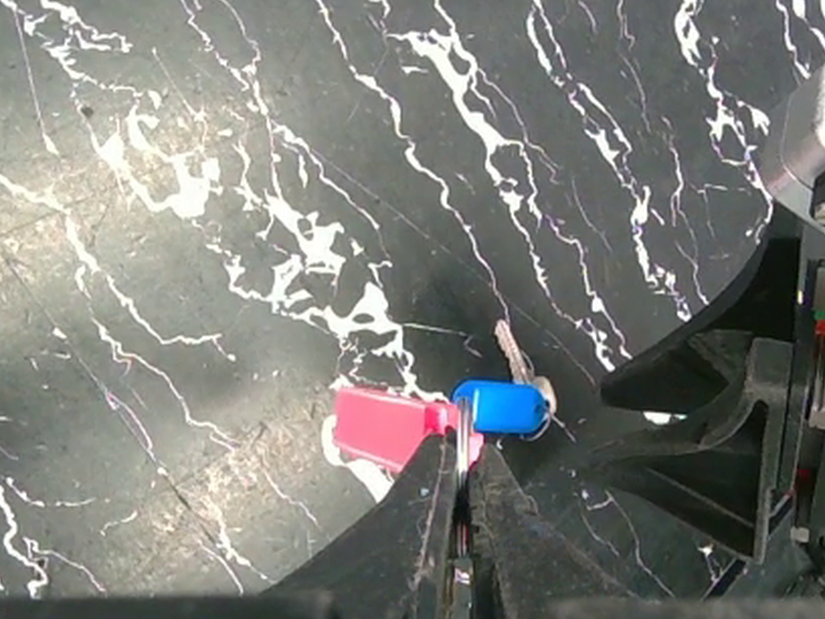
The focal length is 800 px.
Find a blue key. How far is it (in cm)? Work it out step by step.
Pixel: (506, 409)
Edge pixels: (498, 434), (500, 384)
Size in the image = sqrt((500 - 498)**2 + (434 - 384)**2) = 50 px
Actual size ~ 2.3 cm
Distance from the camera = focal length * actual size / size in the image = 800 * 2.3 / 50 = 36.8 cm
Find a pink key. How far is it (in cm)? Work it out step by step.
Pixel: (385, 425)
Edge pixels: (387, 469), (399, 395)
Size in the image = sqrt((399 - 387)**2 + (469 - 395)**2) = 75 px
Actual size ~ 1.8 cm
Distance from the camera = focal length * actual size / size in the image = 800 * 1.8 / 75 = 19.2 cm
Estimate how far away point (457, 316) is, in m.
0.351
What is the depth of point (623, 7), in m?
0.405
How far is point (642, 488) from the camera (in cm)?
31.4
